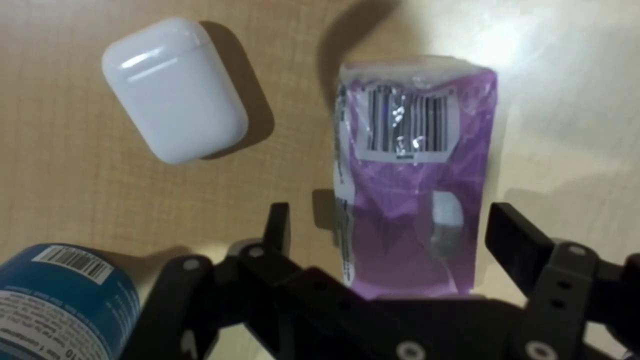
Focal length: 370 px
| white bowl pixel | white bowl not found |
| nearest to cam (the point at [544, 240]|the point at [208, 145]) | the point at [544, 240] |
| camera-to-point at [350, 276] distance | 18 centimetres |
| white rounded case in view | yes |
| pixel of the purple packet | [400, 180] |
